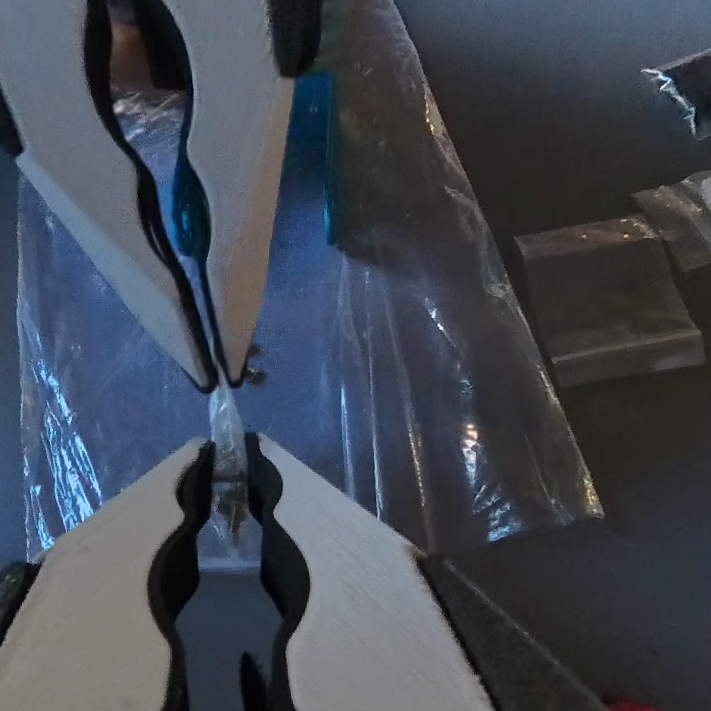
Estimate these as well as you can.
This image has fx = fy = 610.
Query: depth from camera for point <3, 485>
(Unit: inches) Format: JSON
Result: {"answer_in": 7.4}
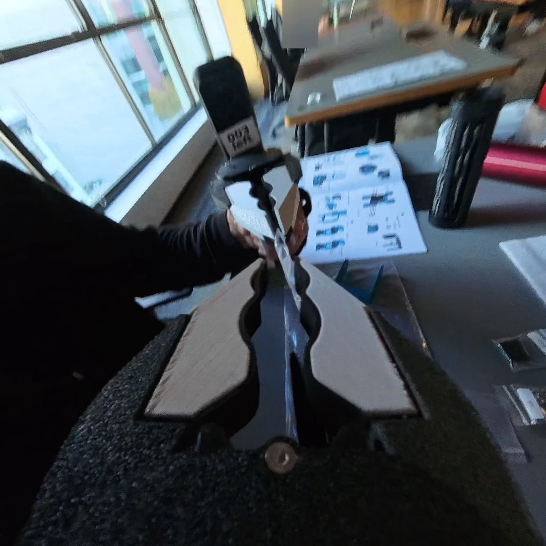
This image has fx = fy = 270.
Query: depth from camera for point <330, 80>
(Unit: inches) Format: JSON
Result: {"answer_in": 49.5}
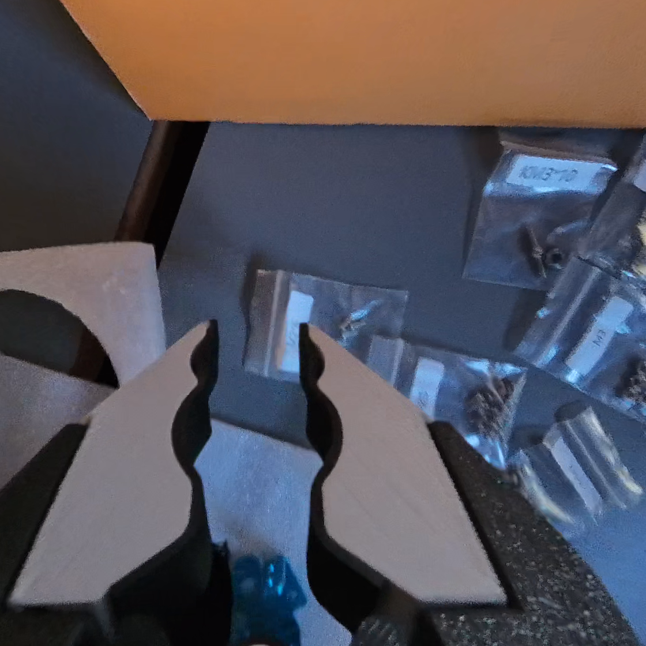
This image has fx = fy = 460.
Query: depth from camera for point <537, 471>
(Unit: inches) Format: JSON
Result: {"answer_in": 7.4}
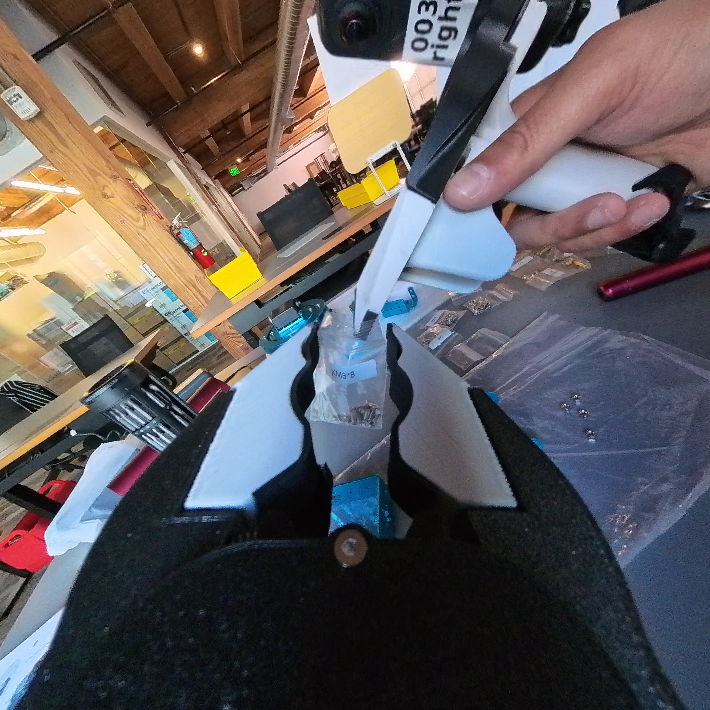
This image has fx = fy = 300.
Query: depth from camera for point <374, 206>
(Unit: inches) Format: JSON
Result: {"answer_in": 51.2}
